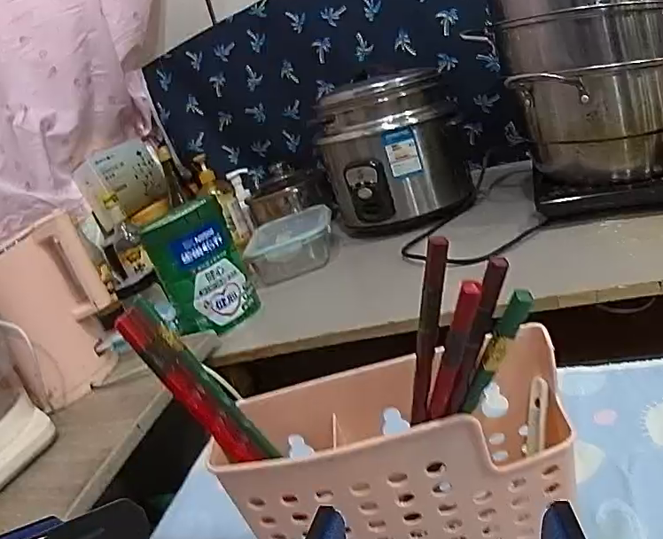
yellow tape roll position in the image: not in frame
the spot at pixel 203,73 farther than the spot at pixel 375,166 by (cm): 35.2
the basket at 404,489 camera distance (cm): 24.9
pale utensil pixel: 536,414
